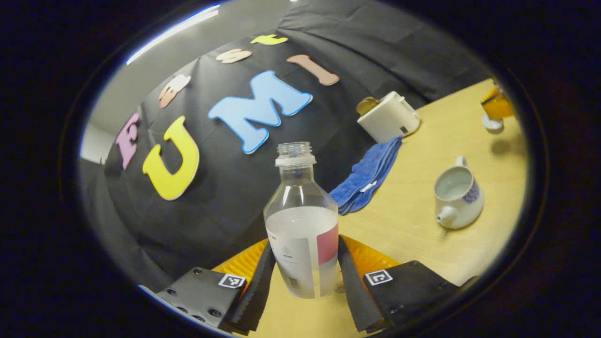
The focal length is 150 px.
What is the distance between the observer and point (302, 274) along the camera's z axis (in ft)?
0.311

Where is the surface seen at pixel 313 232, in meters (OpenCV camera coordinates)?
(0.008, 0.045, 0.091)

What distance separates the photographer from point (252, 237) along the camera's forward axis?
50.7 centimetres

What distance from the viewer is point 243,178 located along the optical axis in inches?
20.71

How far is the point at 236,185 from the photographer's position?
518 mm

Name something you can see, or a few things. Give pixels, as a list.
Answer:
- water bottle (302, 220)
- teapot (456, 193)
- white disc (492, 123)

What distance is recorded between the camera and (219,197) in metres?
0.499

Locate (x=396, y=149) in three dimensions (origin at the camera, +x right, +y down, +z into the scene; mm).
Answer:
(350, -92, 469)

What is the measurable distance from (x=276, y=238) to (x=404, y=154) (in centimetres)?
52.8

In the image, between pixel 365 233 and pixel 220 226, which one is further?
pixel 220 226

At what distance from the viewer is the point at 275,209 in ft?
0.331

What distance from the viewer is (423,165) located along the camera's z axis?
0.996ft

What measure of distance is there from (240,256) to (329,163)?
0.534m

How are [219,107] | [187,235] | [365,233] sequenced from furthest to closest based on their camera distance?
[219,107]
[187,235]
[365,233]

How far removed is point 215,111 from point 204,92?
192 mm

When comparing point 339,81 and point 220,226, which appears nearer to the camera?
point 220,226

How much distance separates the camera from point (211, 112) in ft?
1.765

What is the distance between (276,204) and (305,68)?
86.4cm
